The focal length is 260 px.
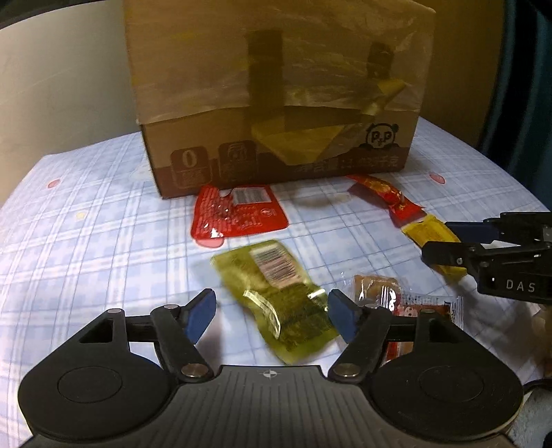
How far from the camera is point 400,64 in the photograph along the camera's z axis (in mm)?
187

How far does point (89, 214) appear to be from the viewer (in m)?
0.23

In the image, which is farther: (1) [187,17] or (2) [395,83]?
(2) [395,83]

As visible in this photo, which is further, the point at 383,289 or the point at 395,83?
the point at 395,83

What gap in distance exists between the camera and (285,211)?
0.745 feet

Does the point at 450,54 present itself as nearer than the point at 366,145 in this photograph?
No

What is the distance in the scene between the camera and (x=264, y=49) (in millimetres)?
165

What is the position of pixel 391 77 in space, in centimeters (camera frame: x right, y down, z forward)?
(12.1, -15.1, 19.6)

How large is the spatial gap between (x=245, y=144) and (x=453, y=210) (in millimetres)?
231

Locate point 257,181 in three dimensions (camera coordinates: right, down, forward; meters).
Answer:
(-0.009, -0.051, 0.252)

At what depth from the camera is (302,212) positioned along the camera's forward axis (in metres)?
0.23

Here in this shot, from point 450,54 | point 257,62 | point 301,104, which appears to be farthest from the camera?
point 450,54

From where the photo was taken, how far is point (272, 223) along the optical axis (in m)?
0.21

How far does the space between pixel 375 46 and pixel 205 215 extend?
217 mm

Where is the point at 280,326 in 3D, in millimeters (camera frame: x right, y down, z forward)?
(8, 53, 142)

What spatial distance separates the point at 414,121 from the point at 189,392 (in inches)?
12.16

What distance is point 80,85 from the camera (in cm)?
74.5

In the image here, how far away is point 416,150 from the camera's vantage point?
1.109 ft

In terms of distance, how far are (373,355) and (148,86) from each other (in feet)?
0.72

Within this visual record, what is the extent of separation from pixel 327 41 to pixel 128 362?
0.781 feet

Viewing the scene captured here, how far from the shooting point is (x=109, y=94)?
3.003 ft

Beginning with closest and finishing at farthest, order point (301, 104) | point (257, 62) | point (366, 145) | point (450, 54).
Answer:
point (257, 62), point (301, 104), point (366, 145), point (450, 54)

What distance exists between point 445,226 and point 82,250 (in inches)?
12.81
